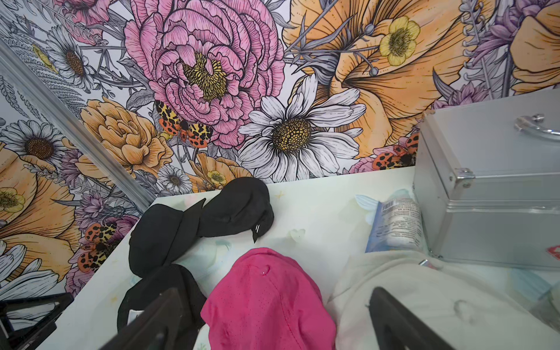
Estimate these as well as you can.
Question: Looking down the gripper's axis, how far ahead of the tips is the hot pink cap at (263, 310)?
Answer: Looks like 0.093 meters.

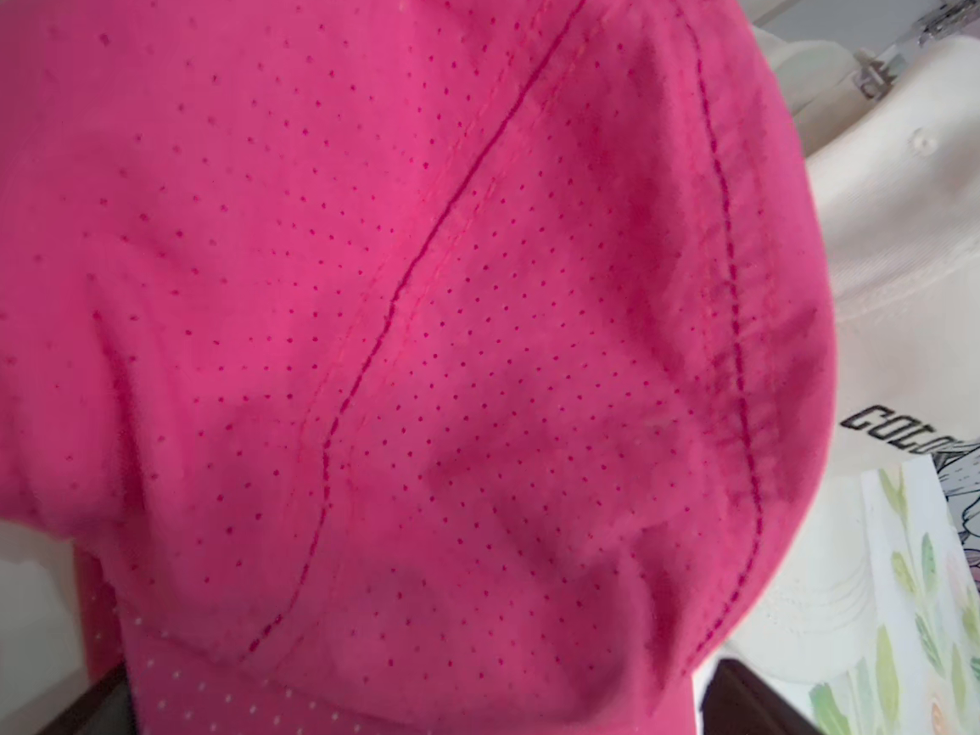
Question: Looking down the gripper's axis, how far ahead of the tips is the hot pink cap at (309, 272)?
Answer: Looks like 0.015 meters.

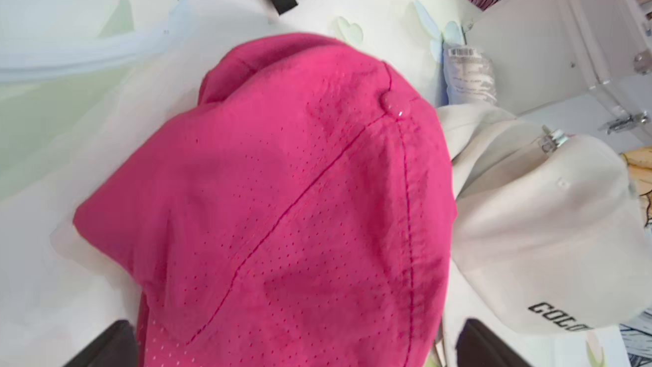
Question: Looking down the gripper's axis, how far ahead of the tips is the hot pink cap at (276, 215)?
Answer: Looks like 0.061 meters.

